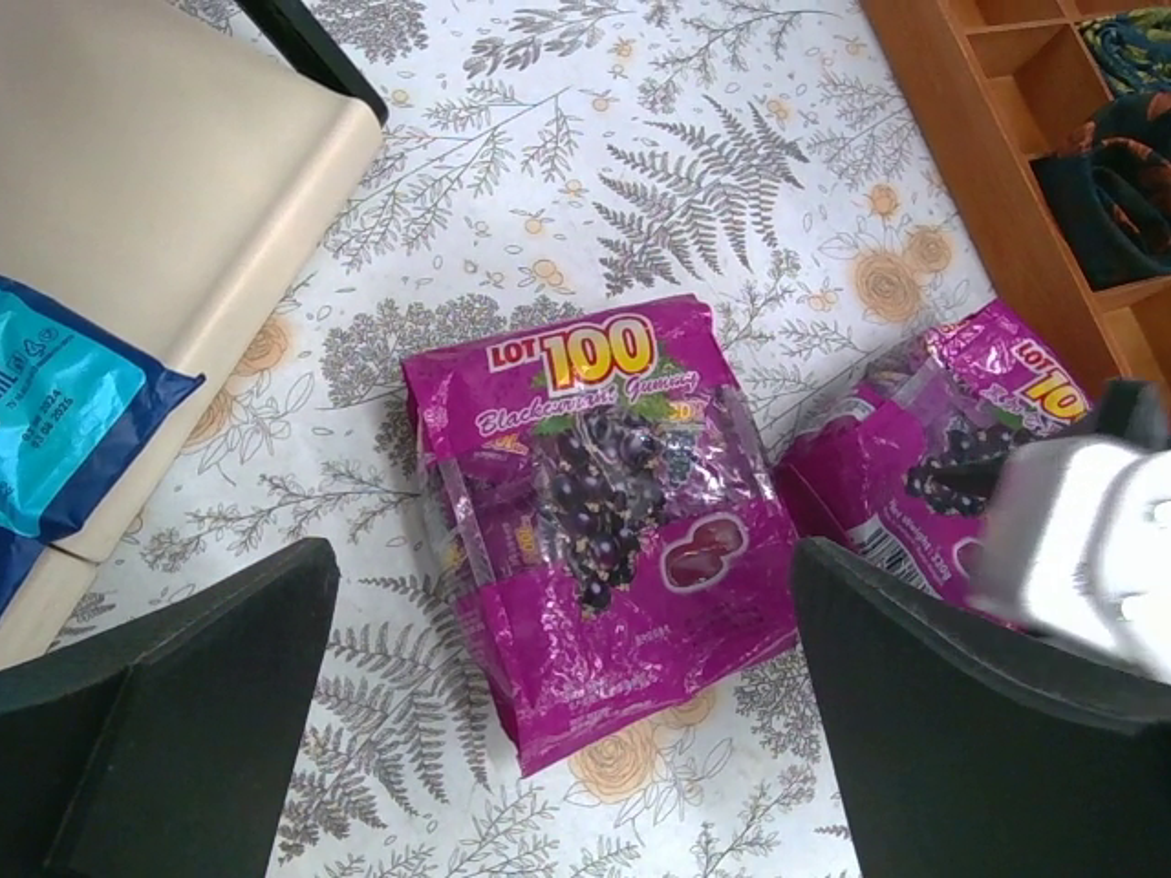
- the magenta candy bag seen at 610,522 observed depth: 30.0 cm
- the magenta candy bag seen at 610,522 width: 13.6 cm
